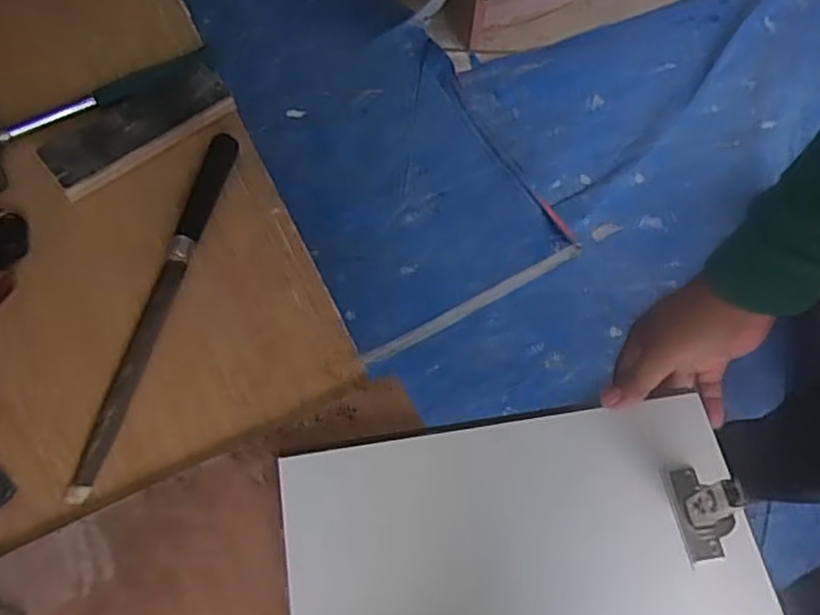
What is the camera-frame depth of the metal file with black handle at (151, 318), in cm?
55.9
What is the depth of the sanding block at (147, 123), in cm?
63.6
